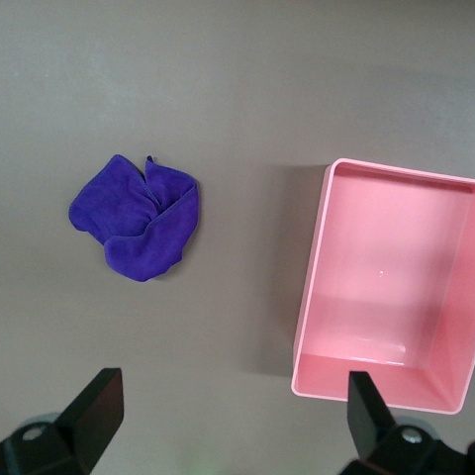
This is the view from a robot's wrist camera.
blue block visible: no
purple cloth visible: yes
end effector to the empty pink bin @ (306,298) axial: 34.4 centimetres
scale position in the image: scale not found
